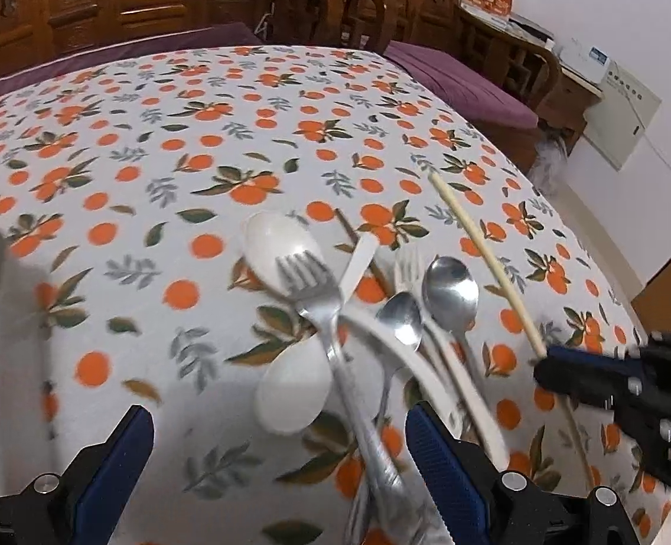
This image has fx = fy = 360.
Please report how much more distance separates the camera from point x=163, y=18 than from point x=208, y=437. (in cm) Answer in JSON.
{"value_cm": 67.2}
What's the camera depth reading for point x=163, y=272? (in cm) Answer in JSON.
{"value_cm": 20.5}
Of point x=101, y=360 and point x=522, y=105, which lies nearer to the camera? Answer in JSON.
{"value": "point x=101, y=360"}
Looking at this photo, what's the depth of point x=504, y=239? (in cm) Answer in JSON.
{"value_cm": 30.7}
Checking: how far is point x=152, y=533 from my camera right now? (in cm) Answer in JSON.
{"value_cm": 11.6}
